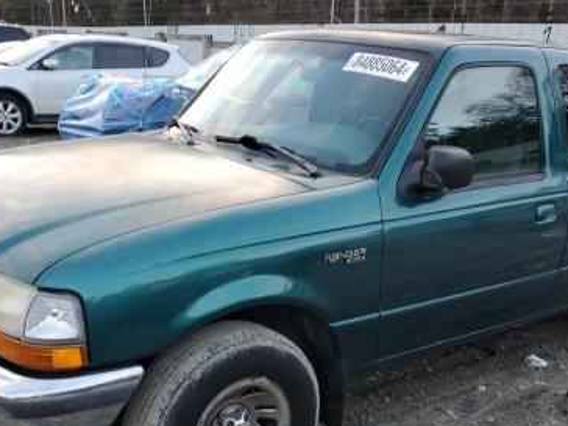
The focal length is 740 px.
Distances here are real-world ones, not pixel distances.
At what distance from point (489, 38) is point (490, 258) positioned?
1.16m

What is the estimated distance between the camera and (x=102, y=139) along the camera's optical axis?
4.03m

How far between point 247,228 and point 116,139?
154 cm

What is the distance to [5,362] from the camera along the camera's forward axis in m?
2.46

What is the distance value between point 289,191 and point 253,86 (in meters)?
1.07

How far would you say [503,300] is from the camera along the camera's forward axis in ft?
12.3

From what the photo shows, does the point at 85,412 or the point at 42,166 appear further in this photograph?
the point at 42,166

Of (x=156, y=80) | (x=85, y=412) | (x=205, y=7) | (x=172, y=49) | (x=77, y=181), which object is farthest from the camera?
(x=205, y=7)

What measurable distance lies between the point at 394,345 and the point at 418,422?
0.76 m

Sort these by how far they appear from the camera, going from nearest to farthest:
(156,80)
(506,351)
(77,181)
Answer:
(77,181)
(506,351)
(156,80)

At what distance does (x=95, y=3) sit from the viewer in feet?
155

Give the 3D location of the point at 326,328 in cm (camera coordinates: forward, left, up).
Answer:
(305, -18, -48)

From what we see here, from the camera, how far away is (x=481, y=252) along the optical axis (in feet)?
11.5

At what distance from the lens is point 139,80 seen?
1021 cm

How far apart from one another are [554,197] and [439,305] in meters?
0.93

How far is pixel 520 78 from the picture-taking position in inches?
149

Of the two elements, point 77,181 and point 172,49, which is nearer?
point 77,181

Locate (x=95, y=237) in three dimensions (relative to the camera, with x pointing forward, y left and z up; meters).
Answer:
(2.55, 0.65, -0.09)

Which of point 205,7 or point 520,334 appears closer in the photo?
point 520,334

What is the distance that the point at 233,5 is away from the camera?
107ft

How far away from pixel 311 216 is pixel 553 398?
2.23 metres

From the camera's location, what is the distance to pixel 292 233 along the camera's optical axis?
285cm

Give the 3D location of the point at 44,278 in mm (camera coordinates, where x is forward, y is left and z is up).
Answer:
(2390, 776, -213)
